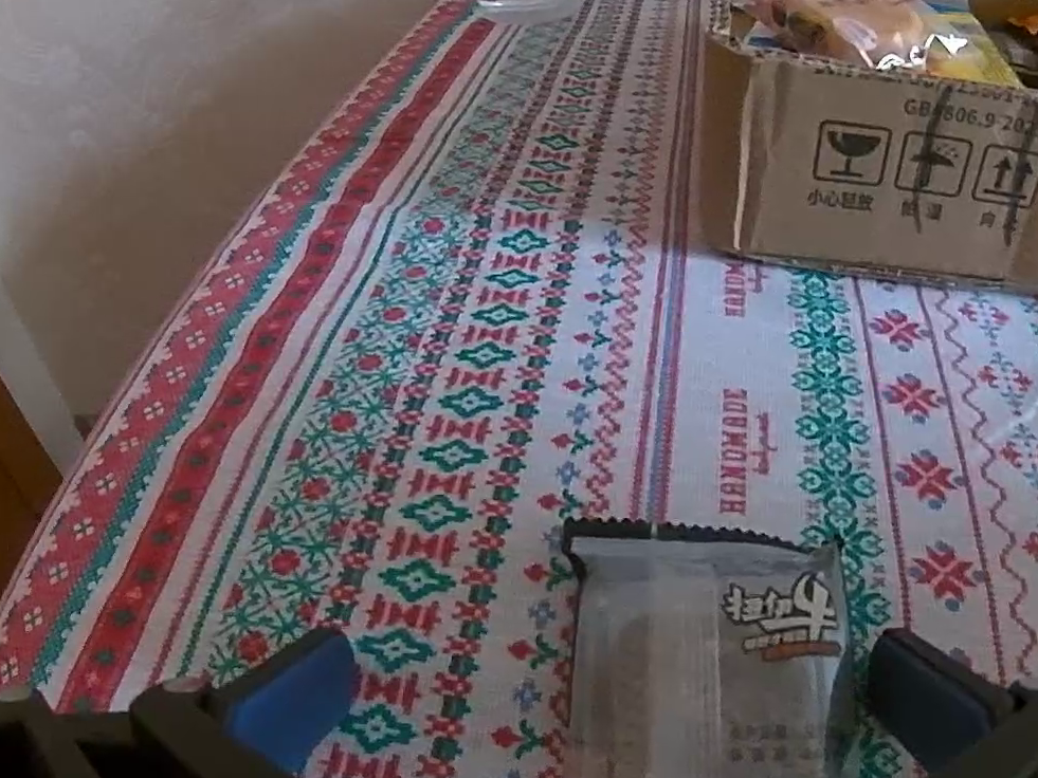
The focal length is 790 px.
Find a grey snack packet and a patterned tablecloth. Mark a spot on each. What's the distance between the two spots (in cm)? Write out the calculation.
Grey snack packet: pixel (705, 692), depth ≈ 13.7 cm
Patterned tablecloth: pixel (431, 331), depth ≈ 21.9 cm
Gap in the image plane ≈ 10.3 cm
Depth gap = 21.9 - 13.7 = 8.2 cm
Straight-line distance = √(gap in the image plane² + depth gap²) = √(10.3² + 8.2²) = 13.2 cm
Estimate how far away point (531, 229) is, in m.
0.246
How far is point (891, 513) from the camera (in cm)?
17.7
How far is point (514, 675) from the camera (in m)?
0.151
